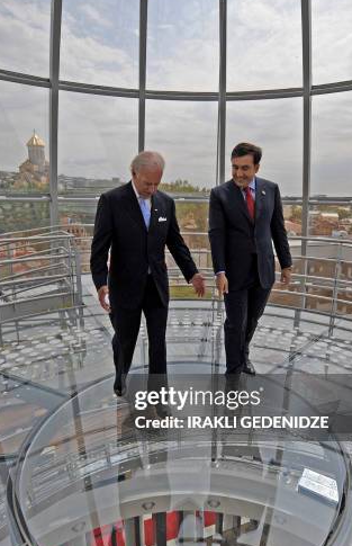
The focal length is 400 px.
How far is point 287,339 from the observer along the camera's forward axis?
309 centimetres

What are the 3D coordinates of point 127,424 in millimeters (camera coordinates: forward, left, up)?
(1957, 239, -753)

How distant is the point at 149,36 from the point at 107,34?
1.74 ft

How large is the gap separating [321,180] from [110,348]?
3.84 m

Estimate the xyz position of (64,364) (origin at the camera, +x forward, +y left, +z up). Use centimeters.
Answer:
(261, 73, -60)

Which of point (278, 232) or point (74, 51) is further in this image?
point (74, 51)

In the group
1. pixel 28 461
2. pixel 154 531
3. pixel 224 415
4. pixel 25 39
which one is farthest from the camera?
pixel 25 39

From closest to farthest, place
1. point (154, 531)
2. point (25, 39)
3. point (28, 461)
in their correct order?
point (154, 531) < point (28, 461) < point (25, 39)

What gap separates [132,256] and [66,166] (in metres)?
3.94

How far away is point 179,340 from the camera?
298 cm

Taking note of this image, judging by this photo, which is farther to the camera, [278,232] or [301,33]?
[301,33]

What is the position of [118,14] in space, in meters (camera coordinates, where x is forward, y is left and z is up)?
(5.18, 0.71, 3.22)

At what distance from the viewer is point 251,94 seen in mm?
5459

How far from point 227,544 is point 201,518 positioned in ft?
0.46

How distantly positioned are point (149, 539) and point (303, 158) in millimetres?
5029

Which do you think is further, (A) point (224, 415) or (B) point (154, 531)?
(A) point (224, 415)

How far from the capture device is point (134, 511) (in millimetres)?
1521

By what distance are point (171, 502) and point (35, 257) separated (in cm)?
250

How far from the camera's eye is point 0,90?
487 centimetres

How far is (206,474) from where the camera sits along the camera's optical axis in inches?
66.6

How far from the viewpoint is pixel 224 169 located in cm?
567

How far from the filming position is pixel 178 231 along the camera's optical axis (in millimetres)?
2080

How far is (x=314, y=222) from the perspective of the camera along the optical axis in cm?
544
